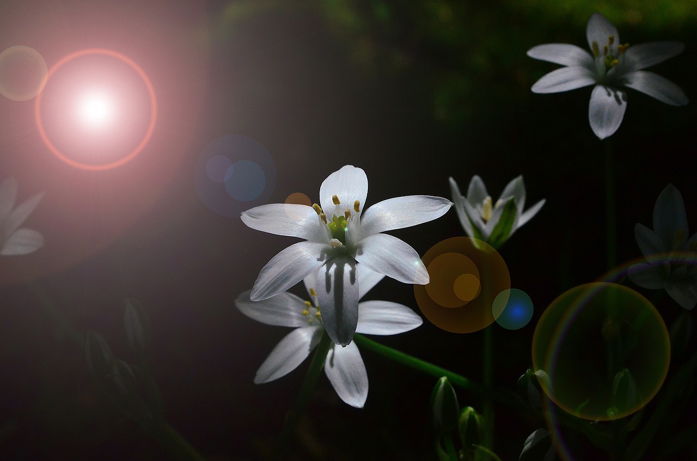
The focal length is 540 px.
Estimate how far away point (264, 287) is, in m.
0.095
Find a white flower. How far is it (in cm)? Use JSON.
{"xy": [342, 244], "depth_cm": 10.6}
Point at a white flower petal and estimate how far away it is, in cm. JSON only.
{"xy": [402, 213], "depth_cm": 10.1}
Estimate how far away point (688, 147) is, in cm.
15.6
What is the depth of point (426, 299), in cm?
15.2
